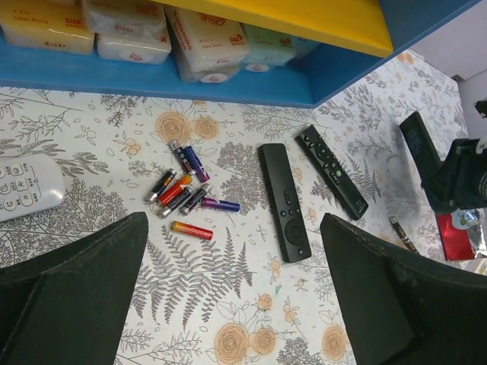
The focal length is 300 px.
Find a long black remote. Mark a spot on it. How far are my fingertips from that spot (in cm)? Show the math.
Where the fingertips would meet: at (234, 221), depth ~ 14.9 cm
Long black remote: at (278, 175), depth ~ 37.4 cm
Forward = object depth - fingertip depth = 37.4 - 14.9 = 22.5 cm
Right of the fingertips ~ 5.2 cm
Down from the fingertips ~ -3.1 cm
Total distance = sqrt(forward**2 + right**2 + down**2) = sqrt(22.5**2 + 5.2**2 + (-3.1)**2) = 23.3 cm
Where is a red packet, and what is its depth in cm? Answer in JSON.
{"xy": [455, 239], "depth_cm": 53.4}
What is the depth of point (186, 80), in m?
0.333
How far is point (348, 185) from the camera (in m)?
0.433
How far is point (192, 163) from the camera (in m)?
0.323
